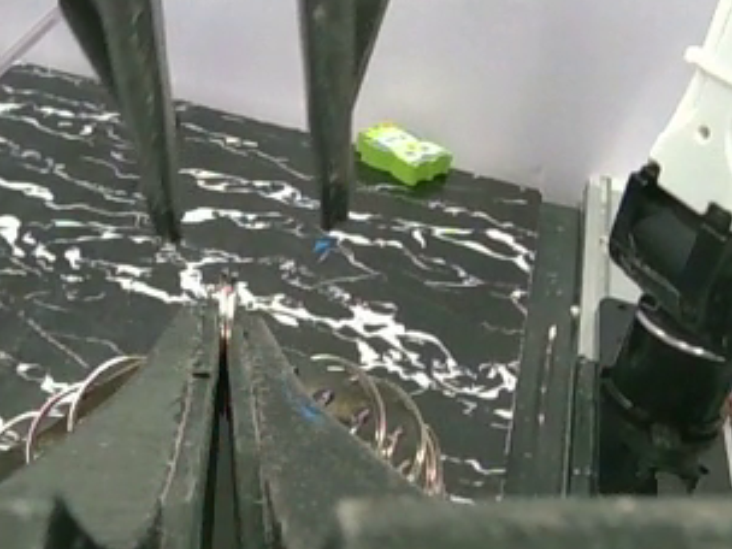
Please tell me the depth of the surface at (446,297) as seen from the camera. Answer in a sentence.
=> The distance between the lens and the surface at (446,297) is 63.6cm.
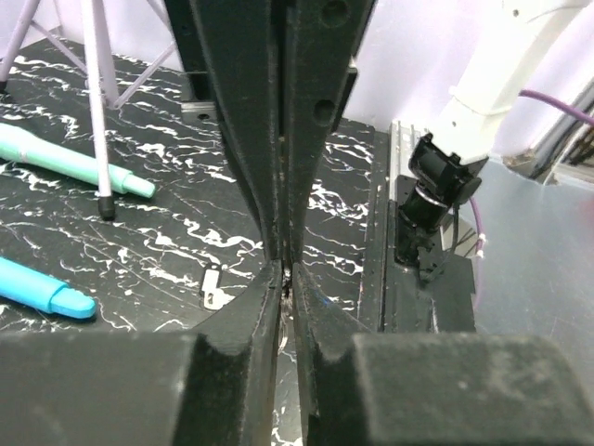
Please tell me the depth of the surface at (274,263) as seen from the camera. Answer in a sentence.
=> The distance between the lens and the surface at (274,263) is 14.5cm.
